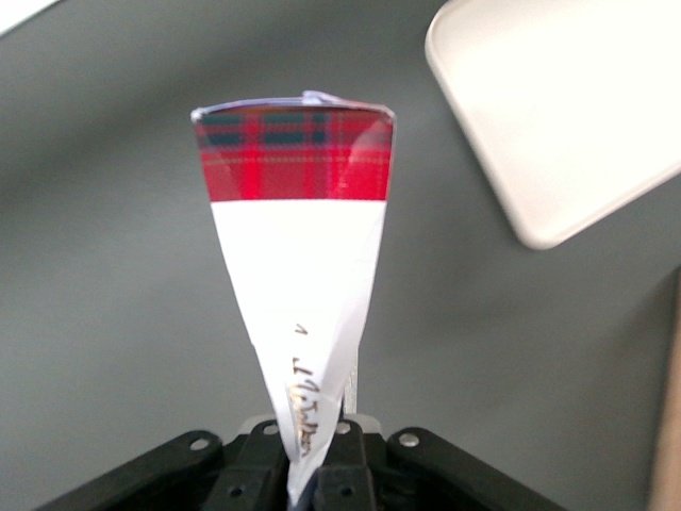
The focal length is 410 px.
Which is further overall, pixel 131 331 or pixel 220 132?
pixel 131 331

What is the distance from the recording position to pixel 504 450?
1.662 ft

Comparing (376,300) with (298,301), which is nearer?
(298,301)

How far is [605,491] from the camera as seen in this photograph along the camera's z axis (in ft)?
1.738

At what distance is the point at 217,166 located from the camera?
3.75 inches

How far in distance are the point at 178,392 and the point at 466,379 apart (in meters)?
0.332

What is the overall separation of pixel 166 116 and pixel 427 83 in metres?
0.258

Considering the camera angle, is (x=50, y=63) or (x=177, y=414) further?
(x=177, y=414)

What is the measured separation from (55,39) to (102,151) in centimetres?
10.4

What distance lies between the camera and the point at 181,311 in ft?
1.459

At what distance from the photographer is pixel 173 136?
1.331ft

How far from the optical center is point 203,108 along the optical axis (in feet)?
1.316

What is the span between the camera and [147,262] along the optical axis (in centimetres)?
43.2

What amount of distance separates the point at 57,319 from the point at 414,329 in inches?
15.23

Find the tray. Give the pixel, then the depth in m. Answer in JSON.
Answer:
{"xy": [563, 108], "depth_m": 0.413}

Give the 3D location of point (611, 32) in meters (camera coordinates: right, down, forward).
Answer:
(0.261, -0.223, 0.400)

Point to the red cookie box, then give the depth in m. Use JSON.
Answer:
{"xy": [303, 277], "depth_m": 0.098}

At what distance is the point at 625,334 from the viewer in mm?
480

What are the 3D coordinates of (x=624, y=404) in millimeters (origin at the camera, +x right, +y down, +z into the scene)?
(343, 175, 501)
